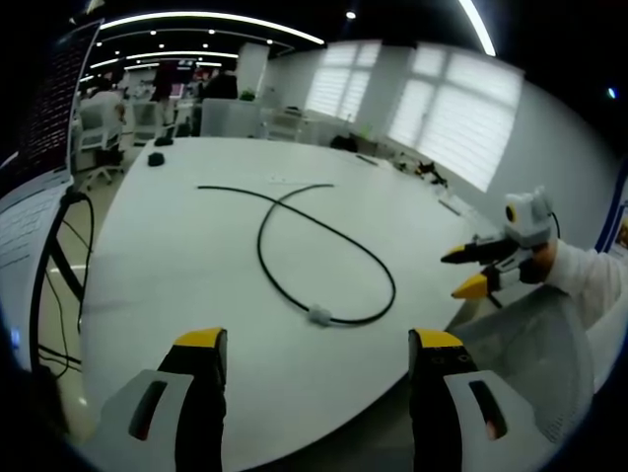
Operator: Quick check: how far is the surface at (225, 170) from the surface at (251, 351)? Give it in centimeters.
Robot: About 56.1 centimeters apart.
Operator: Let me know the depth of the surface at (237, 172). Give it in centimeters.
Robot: I'd say 61.2 centimeters.
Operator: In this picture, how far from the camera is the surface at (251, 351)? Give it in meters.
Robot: Roughly 0.213 meters.
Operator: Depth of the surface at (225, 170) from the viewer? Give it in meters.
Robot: Approximately 0.603 meters.
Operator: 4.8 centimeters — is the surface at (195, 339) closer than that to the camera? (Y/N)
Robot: N
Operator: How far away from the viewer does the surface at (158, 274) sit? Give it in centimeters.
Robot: Close to 24.7 centimeters.
